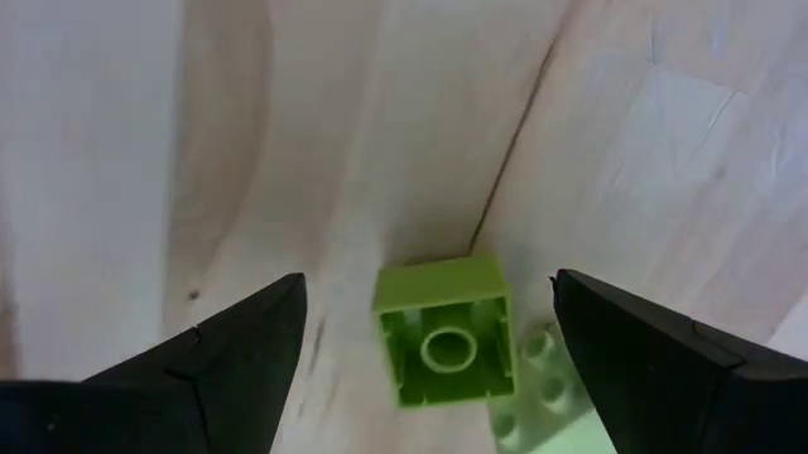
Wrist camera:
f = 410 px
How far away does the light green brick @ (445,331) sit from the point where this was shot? approximately 0.097 m
